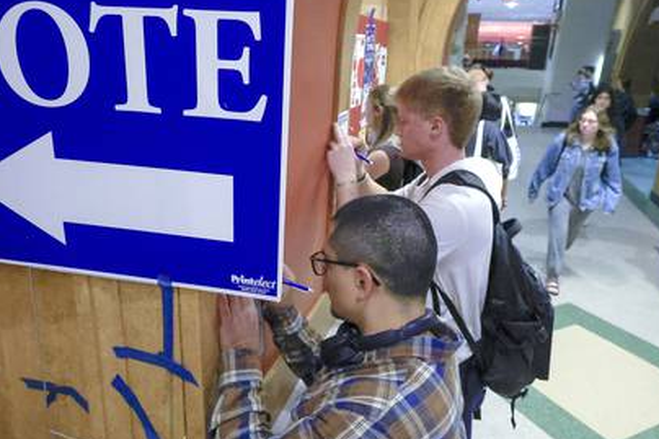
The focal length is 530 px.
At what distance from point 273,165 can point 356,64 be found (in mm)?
2185

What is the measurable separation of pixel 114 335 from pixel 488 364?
1.25 meters

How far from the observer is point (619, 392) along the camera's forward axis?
321cm

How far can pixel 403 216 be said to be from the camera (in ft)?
3.51

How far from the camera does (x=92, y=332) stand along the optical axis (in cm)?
115

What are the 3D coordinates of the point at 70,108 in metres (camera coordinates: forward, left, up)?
(0.96, 0.47, 0.20)

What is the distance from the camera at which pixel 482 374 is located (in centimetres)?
185

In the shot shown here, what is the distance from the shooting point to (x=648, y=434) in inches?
113

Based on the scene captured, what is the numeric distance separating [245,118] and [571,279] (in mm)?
4621

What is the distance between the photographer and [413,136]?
6.08 ft

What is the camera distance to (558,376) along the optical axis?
3.35m

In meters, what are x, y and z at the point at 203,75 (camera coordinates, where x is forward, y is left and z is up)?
(0.89, 0.21, 0.24)

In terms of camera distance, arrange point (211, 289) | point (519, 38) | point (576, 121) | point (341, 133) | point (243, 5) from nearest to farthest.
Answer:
1. point (243, 5)
2. point (211, 289)
3. point (341, 133)
4. point (576, 121)
5. point (519, 38)

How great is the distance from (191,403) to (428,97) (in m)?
1.22

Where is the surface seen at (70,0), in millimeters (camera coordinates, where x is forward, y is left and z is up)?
(896, 436, 367)

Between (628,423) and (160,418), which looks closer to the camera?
(160,418)

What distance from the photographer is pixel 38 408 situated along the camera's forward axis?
51.9 inches

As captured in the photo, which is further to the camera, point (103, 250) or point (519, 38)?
point (519, 38)

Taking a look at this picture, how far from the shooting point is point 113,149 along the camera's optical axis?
969 mm

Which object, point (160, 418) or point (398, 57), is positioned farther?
point (398, 57)

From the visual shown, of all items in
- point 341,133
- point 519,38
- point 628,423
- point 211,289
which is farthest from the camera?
point 519,38

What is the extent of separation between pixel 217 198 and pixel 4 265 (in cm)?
61

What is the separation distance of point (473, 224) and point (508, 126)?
12.1 ft
